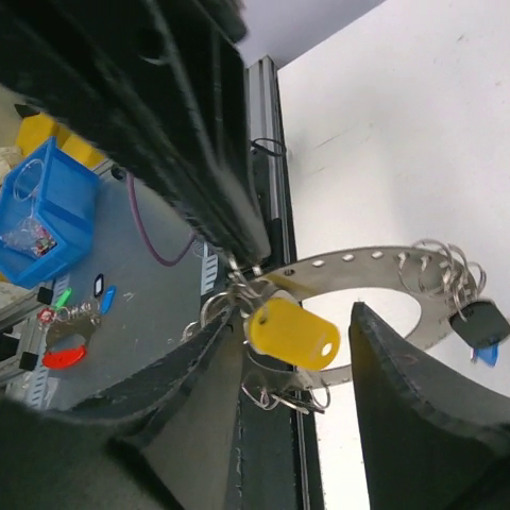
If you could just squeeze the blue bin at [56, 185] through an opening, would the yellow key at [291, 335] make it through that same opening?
Yes.
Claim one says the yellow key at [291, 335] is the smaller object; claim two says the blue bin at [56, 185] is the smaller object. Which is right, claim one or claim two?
Claim one.
